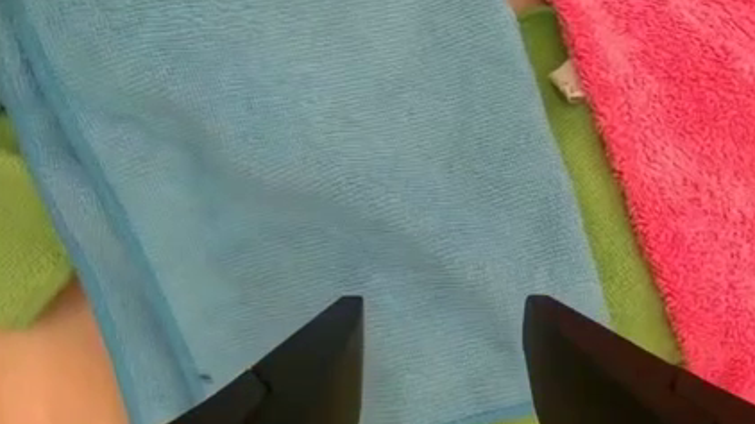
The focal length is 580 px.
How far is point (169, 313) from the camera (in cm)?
23.2
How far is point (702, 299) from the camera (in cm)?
22.7
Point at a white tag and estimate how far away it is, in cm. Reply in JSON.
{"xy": [564, 77], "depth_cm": 24.8}
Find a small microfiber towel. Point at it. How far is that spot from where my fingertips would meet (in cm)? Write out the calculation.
Where the fingertips would meet: at (453, 317), depth ≈ 10.9 cm
Small microfiber towel: at (265, 79), depth ≈ 21.5 cm
Forward = object depth - fingertip depth = 21.5 - 10.9 = 10.6 cm
Right of the fingertips ≈ -6.0 cm
Down from the fingertips ≈ -7.0 cm
Straight-line distance = √(forward² + right² + down²) = √(10.6² + (-6.0)² + (-7.0)²) = 14.0 cm
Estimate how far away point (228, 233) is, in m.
0.218
